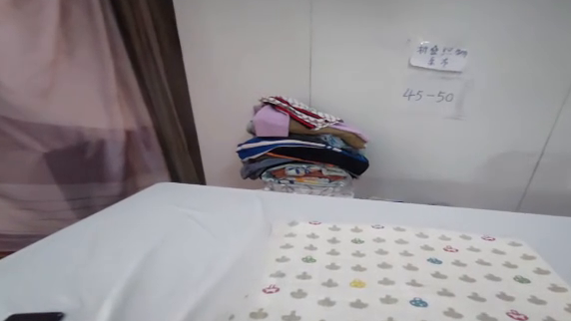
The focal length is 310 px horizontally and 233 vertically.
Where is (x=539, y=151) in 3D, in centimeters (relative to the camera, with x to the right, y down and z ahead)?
(108.8, -6.1, 119.7)

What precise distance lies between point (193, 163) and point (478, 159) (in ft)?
5.091

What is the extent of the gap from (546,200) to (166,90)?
1.981 metres

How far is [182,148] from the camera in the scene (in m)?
1.900

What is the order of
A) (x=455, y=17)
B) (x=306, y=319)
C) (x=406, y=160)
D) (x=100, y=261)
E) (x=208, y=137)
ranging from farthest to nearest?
(x=208, y=137)
(x=406, y=160)
(x=455, y=17)
(x=100, y=261)
(x=306, y=319)

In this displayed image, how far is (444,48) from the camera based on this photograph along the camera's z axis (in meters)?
1.151

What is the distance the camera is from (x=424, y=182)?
4.452 feet

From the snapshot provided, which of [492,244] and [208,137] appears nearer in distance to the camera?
[492,244]

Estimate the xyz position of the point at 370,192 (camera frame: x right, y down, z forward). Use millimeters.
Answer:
(406, 201, 1419)

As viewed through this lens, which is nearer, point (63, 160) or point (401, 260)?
point (401, 260)

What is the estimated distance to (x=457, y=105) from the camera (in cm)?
120.2

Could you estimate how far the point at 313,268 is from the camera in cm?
53.3

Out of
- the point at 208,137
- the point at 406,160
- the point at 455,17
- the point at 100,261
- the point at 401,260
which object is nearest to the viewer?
the point at 401,260

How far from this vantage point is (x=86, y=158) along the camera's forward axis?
1.464 m

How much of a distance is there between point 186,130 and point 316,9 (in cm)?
102.8

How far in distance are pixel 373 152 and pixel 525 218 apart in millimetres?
751

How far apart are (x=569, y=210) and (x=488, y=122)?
72.3 cm

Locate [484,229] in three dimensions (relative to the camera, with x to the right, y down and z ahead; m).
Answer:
(0.464, 0.209, 0.638)

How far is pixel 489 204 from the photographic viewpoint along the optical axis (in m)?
1.323

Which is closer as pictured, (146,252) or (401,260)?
(401,260)

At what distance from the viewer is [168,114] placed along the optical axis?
5.828 ft

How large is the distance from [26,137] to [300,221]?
115.6cm

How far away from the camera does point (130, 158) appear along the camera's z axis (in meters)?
1.736
